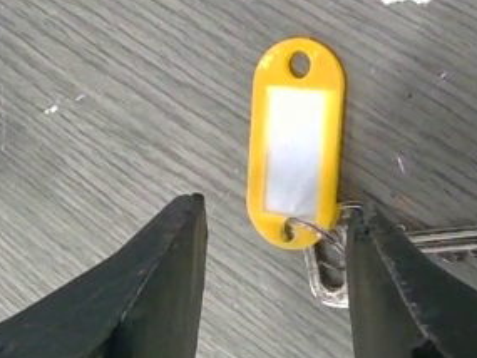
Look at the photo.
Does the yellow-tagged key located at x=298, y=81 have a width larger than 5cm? nope
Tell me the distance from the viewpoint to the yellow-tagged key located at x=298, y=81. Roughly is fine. 16cm
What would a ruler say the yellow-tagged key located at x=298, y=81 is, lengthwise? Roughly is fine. 5cm
